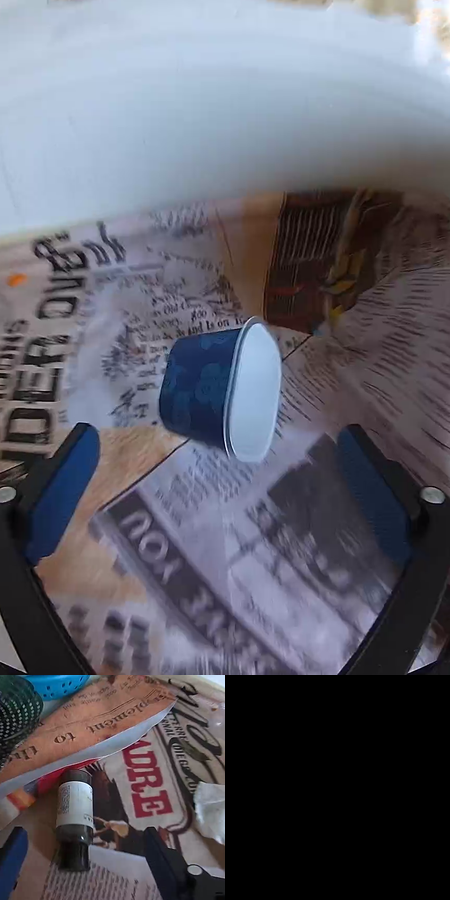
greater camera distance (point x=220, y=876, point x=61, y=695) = Point x=61, y=695
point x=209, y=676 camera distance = 0.25 metres
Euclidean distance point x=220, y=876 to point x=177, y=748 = 0.14 metres
